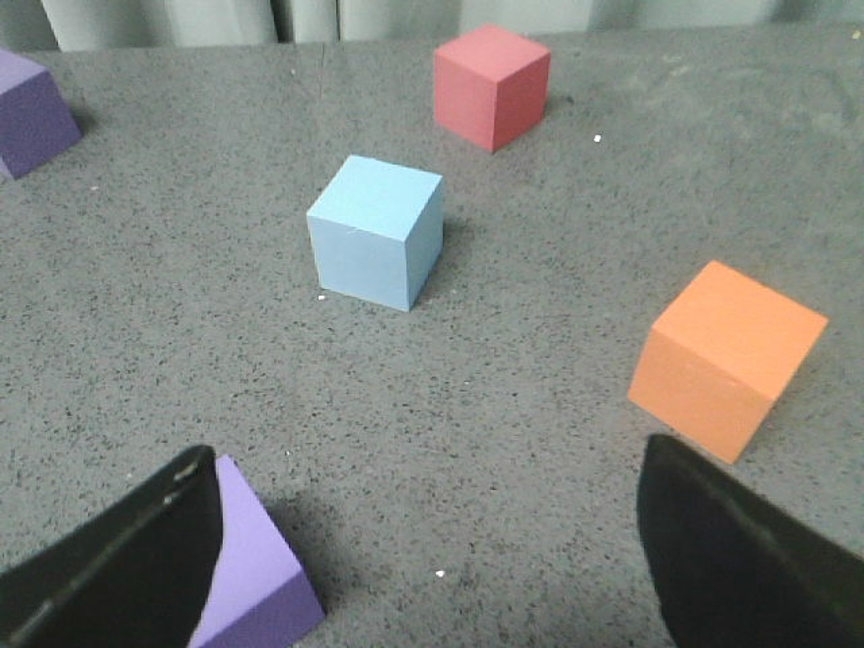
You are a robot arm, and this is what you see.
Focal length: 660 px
**If a laser pointer held at the blue block at (375,222) put its dot on the orange cube at (731,343), in which direction across the image was it shining, left or right?**
right

**If this photo were rotated 180 degrees, would the orange cube at (731,343) end up to the right or left of the blue block at (375,222)?**
left

